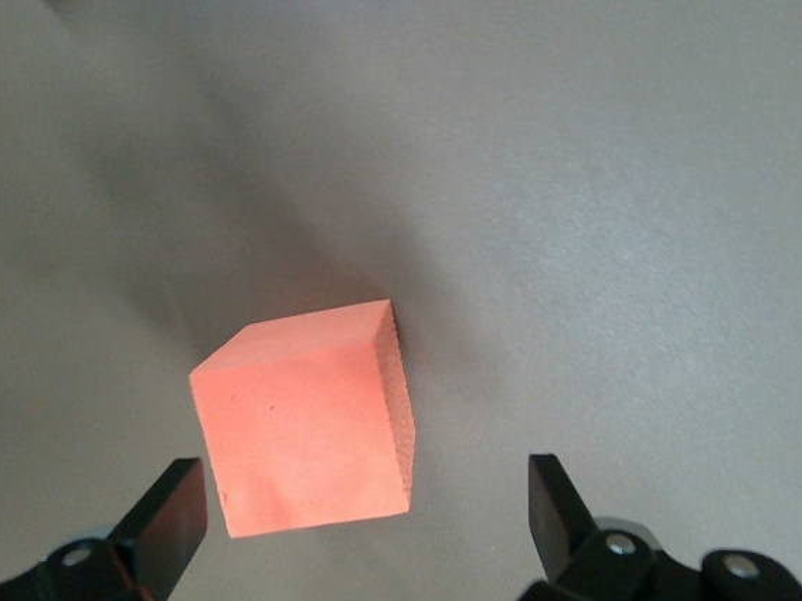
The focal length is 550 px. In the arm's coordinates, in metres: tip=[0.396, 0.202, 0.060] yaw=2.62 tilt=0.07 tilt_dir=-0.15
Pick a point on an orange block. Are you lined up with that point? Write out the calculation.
Orange block: pixel (309, 438)
Where the gripper would land: (371, 448)
Gap right in the image ~ -0.020 m
Gap up in the image ~ 0.002 m
Image right, in the arm's axes = (cos(yaw), sin(yaw)) = (cos(2.62), sin(2.62)) = (-0.867, 0.498)
Image up, in the arm's axes = (-sin(yaw), cos(yaw)) = (-0.498, -0.867)
Move = gap right * image right + gap up * image up = -0.020 * (-0.867, 0.498) + 0.002 * (-0.498, -0.867) = (0.016, -0.012) m
Goal = tip + move = (0.396, 0.202) + (0.016, -0.012) = (0.412, 0.190) m
Length of the move = sqrt(0.016**2 + (-0.012)**2) = 0.02000 m
Lined up (within 0.02 m)? 0.02000 >= 0.02, so no
